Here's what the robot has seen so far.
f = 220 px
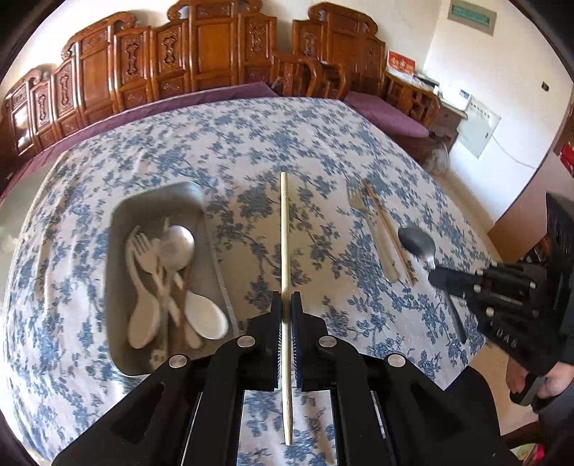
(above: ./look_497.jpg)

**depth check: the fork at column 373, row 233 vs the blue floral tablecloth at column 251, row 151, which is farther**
The blue floral tablecloth.

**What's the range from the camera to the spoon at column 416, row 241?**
15.9 cm.

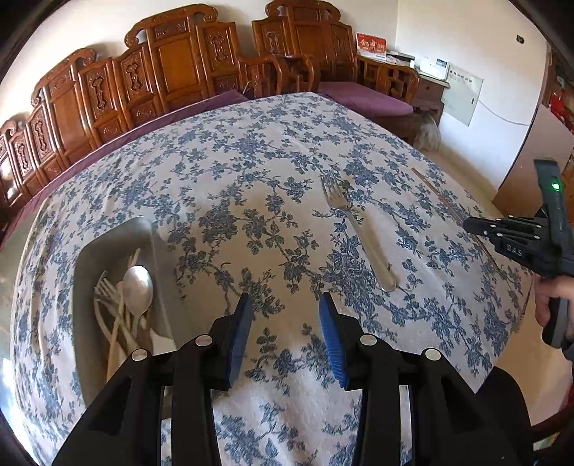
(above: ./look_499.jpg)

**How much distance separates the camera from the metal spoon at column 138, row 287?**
18.9 cm.

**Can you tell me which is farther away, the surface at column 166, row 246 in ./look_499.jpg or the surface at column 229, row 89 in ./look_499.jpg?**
The surface at column 229, row 89 in ./look_499.jpg.

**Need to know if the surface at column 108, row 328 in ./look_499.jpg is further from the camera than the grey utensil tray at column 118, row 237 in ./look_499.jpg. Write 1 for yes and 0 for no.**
0

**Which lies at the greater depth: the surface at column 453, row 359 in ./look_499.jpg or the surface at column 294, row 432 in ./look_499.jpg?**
The surface at column 453, row 359 in ./look_499.jpg.

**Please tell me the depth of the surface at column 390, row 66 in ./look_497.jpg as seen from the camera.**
110.9 cm.

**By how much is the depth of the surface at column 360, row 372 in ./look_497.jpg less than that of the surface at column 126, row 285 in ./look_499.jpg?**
12.7 cm.

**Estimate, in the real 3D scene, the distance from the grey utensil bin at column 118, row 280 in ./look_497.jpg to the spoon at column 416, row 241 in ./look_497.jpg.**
29.5 cm.

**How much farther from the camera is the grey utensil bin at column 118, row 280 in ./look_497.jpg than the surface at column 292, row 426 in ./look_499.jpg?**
4.9 cm.

